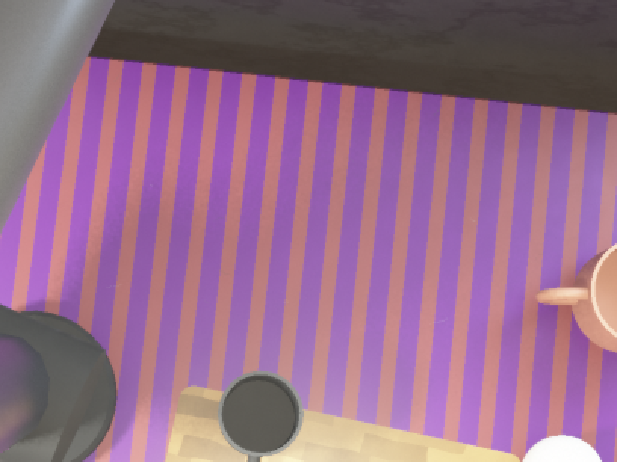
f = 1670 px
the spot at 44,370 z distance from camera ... 3.7 feet.
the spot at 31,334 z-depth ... 3.8 feet.
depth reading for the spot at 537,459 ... 4.3 feet.
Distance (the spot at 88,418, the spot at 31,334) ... 0.6 feet.
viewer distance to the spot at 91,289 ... 4.5 feet.
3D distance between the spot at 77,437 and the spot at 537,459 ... 1.2 feet.
